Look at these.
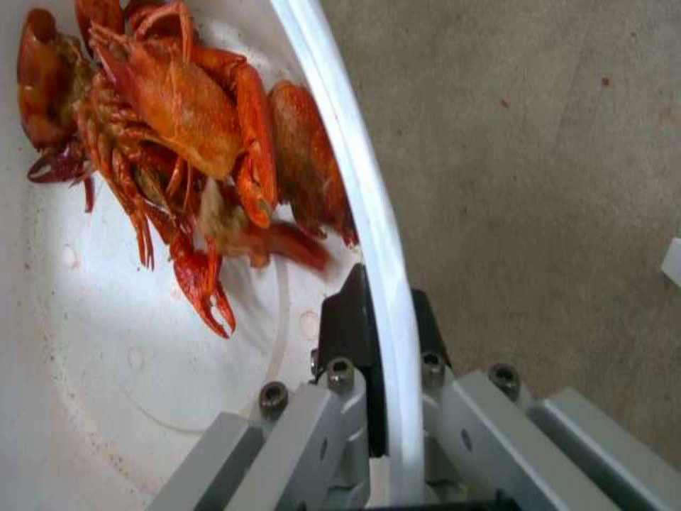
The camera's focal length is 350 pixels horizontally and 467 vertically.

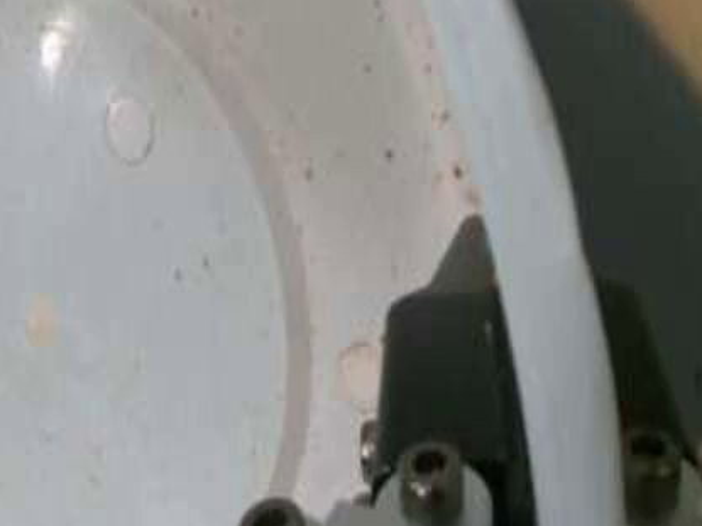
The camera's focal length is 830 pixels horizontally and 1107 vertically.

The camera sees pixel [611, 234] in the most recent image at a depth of 8 in.
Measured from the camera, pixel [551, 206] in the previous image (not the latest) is 26 in away.
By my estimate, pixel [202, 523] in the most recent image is 8 in from the camera.
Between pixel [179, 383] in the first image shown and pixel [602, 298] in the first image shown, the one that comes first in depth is pixel [179, 383] in the first image shown.
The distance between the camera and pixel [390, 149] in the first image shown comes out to 29 in.
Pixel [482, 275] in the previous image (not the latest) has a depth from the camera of 28 in.
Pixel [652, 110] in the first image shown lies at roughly 23 in from the camera.
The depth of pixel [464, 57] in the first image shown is 26 in.
